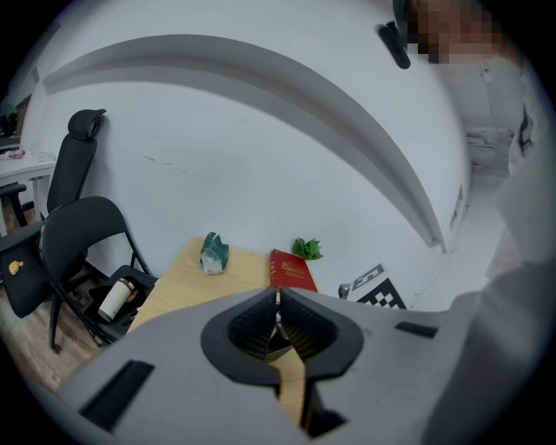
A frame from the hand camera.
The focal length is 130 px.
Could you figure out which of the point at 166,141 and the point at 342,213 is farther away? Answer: The point at 342,213
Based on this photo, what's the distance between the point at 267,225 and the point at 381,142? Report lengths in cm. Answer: 67.6 centimetres
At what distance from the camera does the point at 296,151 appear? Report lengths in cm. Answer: 51.2 centimetres
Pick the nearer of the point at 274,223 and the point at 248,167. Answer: The point at 248,167
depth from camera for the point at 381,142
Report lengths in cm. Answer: 46.3 centimetres
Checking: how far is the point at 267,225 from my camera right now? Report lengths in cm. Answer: 60.1 centimetres
